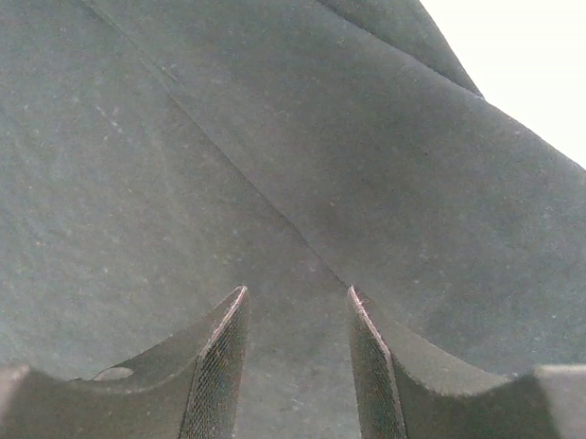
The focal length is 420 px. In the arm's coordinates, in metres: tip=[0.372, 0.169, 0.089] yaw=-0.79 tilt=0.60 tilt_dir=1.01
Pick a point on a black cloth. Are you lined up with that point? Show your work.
Black cloth: pixel (176, 143)
Where the gripper would land if lowered straight down: (321, 239)
Gap right in the image ≈ -0.076 m
Gap up in the image ≈ 0.050 m
Image right, in the arm's axes = (cos(yaw), sin(yaw)) = (cos(-0.79), sin(-0.79)) = (0.704, -0.710)
Image up, in the arm's axes = (-sin(yaw), cos(yaw)) = (0.710, 0.704)
Move = gap right × image right + gap up × image up = -0.076 × (0.704, -0.710) + 0.050 × (0.710, 0.704) = (-0.018, 0.089) m
Goal = tip + move = (0.372, 0.169) + (-0.018, 0.089) = (0.354, 0.258) m
Distance to move = √((-0.018)² + 0.089²) = 0.091 m
Lined up (within 0.02 m)? 0.091 ≥ 0.02, so no
